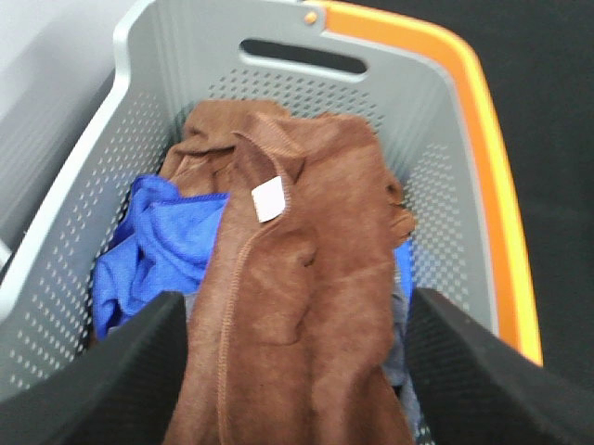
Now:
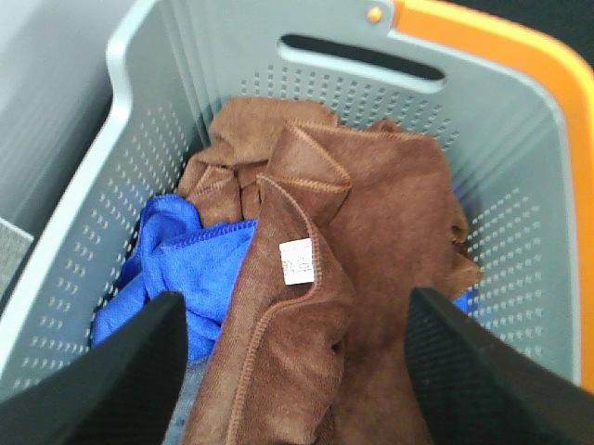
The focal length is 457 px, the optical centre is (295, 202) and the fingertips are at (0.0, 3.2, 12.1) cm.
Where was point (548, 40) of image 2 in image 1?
[433, 26]
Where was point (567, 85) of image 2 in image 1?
[450, 56]
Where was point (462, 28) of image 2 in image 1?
[373, 23]
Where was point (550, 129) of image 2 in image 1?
[444, 93]
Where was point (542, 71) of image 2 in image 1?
[432, 50]
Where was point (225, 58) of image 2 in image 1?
[197, 65]
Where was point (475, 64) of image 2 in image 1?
[386, 52]
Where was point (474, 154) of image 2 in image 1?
[398, 132]
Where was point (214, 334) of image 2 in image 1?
[201, 274]
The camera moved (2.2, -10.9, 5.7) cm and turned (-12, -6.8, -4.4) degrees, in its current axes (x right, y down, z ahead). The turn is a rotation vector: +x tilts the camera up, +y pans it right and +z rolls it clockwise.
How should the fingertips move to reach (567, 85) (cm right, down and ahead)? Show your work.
Match in image 1: (450, 56)
Lens distortion: small
With the camera's turn undone = (450, 56) rotated by (12, 6.8, 4.4) degrees = (549, -53)
Parallax in y = -53 − 85 = -138 px
Pixels from centre = -53 − 202 = -255 px
Depth = (focal length × move down − pixels from centre × move ahead) ÷ parallax = (457 × (-10.9) − (-255) × 5.7) ÷ (-138) = (-4981.3 − (-1453.5)) ÷ (-138) = -3527.8 ÷ (-138) = 25.6 cm
Right of the camera ≈ 15.1 cm
Down from the camera ≈ -6.4 cm
Offset = (right, down, depth) − fingertips = (15.1, -6.4, 25.6) − (0.0, 3.2, 12.1) = (15.1, -9.6, 13.5) cm
If I closed now, would that point be between the fingertips? no
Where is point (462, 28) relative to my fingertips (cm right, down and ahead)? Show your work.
Match in image 1: (373, 23)
Lens distortion: small
With the camera's turn undone = (373, 23) rotated by (12, 6.8, 4.4) degrees = (463, -97)
Parallax in y = -97 − 28 = -125 px
Pixels from centre = -97 − 202 = -299 px
Depth = (focal length × move down − pixels from centre × move ahead) ÷ parallax = (457 × (-10.9) − (-299) × 5.7) ÷ (-125) = (-4981.3 − (-1704.3)) ÷ (-125) = -3277 ÷ (-125) = 26.2 cm
Right of the camera = (x − centre x) × depth ÷ focal length = (462 − 295) × 26.2 ÷ 457 = 9.6 cm
Down from the camera = (y − centre y) × depth ÷ focal length = (28 − 202) × 26.2 ÷ 457 = -10.0 cm
Offset = (right, down, depth) − fingertips = (9.6, -10.0, 26.2) − (0.0, 3.2, 12.1) = (9.6, -13.2, 14.1) cm
If I closed now, would that point be between the fingertips? no
